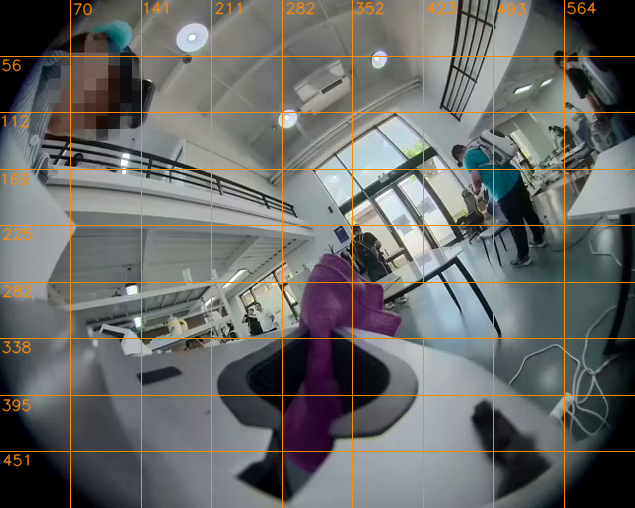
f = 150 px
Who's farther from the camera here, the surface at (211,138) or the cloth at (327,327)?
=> surface at (211,138)
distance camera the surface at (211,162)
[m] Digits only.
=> 2.94
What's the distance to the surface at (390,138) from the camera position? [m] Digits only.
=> 3.98
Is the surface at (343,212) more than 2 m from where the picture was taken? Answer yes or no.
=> Yes
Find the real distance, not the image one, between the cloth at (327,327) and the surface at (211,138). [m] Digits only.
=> 5.20
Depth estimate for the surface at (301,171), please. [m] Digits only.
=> 4.98
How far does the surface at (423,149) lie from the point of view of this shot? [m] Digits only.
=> 3.57
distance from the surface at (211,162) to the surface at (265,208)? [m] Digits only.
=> 2.03
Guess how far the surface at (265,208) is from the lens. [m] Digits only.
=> 3.08
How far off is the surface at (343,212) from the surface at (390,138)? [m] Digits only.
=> 3.04
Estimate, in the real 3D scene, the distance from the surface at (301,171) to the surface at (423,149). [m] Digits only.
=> 4.15
